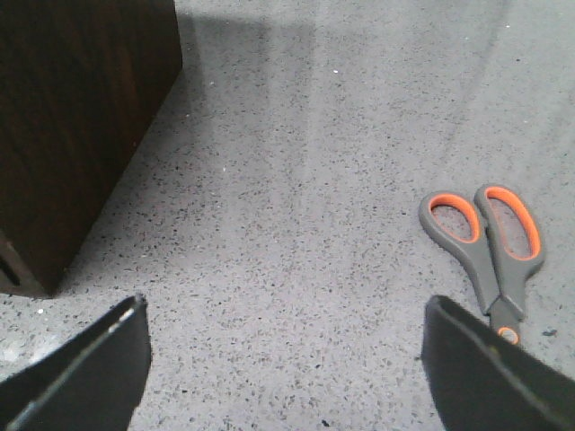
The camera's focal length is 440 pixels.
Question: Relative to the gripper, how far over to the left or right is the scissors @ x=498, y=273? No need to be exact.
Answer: Compared with the fingertips, the scissors @ x=498, y=273 sits off to the side by 129 millimetres to the right.

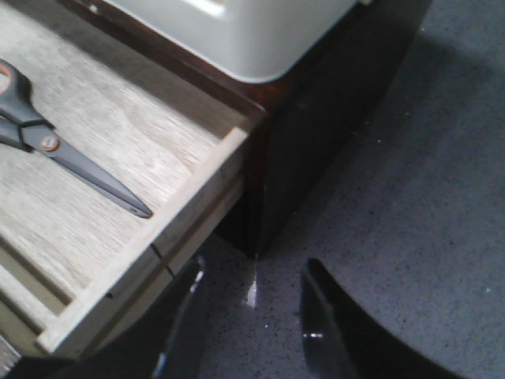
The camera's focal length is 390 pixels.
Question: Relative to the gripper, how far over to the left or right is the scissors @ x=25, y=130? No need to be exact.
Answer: Compared with the fingertips, the scissors @ x=25, y=130 sits off to the side by 145 millimetres to the left.

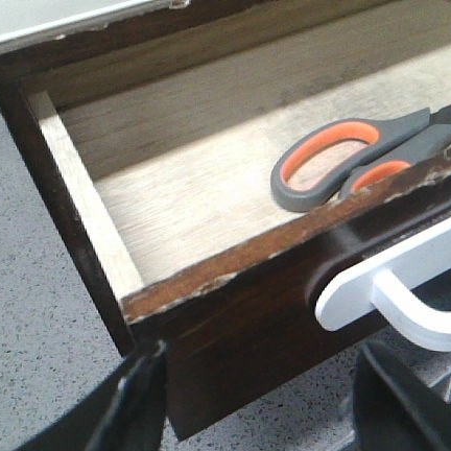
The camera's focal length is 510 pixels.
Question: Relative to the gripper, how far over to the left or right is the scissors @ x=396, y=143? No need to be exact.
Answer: Compared with the fingertips, the scissors @ x=396, y=143 sits off to the side by 75 millimetres to the right.

